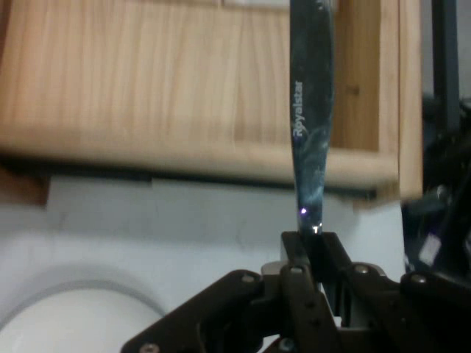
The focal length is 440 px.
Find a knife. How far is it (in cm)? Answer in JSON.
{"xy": [309, 132], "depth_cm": 16.8}
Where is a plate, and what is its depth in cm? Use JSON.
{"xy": [59, 316], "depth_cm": 38.3}
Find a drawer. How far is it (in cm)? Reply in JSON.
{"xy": [146, 81], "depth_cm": 42.5}
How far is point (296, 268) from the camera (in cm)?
13.5
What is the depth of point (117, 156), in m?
0.327
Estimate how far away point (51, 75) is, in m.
0.423
